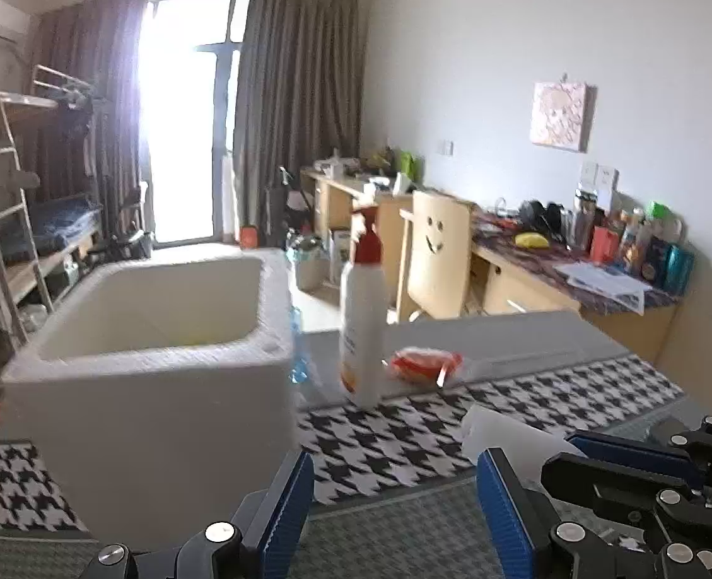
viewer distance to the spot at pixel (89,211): 2.694 m.
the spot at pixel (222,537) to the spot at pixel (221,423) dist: 0.113 m.
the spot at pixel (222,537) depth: 0.069 m.
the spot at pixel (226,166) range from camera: 3.491 m.
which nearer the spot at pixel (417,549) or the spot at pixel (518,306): The spot at pixel (417,549).
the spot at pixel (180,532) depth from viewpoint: 0.201 m.
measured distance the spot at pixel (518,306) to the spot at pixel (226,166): 3.290 m.
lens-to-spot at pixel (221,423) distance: 0.175 m.
